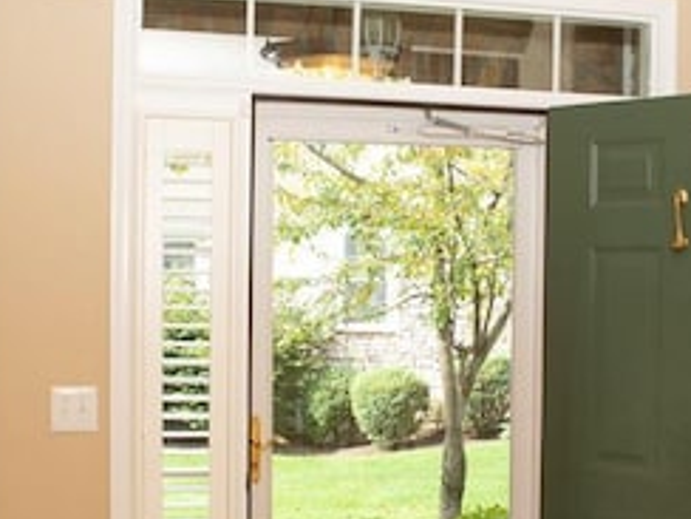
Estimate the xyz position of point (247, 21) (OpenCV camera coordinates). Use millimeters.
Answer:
(-284, -701, 4081)

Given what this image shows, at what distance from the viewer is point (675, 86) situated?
421 cm

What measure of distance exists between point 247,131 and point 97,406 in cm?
91

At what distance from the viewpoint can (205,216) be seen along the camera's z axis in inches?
157

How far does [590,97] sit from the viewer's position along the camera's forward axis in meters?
4.24

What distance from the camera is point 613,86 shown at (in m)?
4.29

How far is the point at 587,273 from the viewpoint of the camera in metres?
4.05

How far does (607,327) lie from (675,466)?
47 cm

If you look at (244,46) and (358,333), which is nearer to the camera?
(244,46)

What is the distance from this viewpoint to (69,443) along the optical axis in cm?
389

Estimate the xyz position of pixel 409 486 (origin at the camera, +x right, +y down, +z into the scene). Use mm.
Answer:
(254, 902, 5272)

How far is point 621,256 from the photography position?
13.1 ft

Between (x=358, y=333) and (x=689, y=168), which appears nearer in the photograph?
(x=689, y=168)

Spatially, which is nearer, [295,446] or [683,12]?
[683,12]

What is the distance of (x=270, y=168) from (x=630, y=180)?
3.60 feet

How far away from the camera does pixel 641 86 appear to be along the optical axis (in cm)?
427

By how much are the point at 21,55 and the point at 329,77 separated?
88 centimetres

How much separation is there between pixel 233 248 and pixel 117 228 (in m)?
0.33

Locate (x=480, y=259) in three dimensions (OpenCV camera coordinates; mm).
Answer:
(501, 1, 4951)

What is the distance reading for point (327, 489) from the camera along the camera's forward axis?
5.32 metres

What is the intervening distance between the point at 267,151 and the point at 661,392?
140cm
